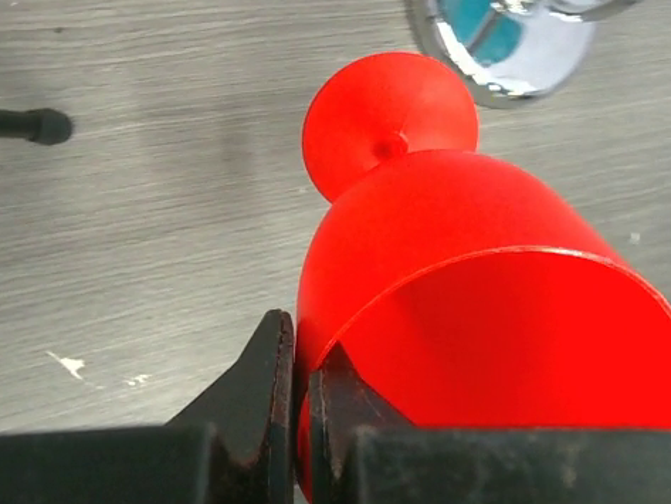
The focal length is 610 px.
(1) Can you estimate how far the spot at pixel (271, 355) is from the spot at pixel (410, 317), in centimetres?
Solution: approx. 7.3cm
(2) Tell me the distance from the viewpoint to the spot at pixel (542, 412). (in centimetres)
Solution: approx. 15.4cm
(3) Could you tell me how far apart the spot at pixel (139, 171) and the spot at pixel (298, 183) really are, in centimetres?
Solution: approx. 9.5cm
(4) Depth to the spot at pixel (410, 317), please. (in centimetres)
Solution: approx. 18.0cm
(5) Who's farther from the camera here, the spot at pixel (271, 355) or the spot at pixel (78, 207)?
Solution: the spot at pixel (78, 207)
(6) Where along the depth axis is the spot at pixel (139, 171), counting from the camera, in centimetres?
Solution: approx. 34.1cm
(7) Work out how far the spot at pixel (298, 183) is from the camera's viewpoint. (in centimetres)
Solution: approx. 37.9cm
(8) the depth at the spot at pixel (414, 20), in centimetres?
Solution: approx. 40.2cm
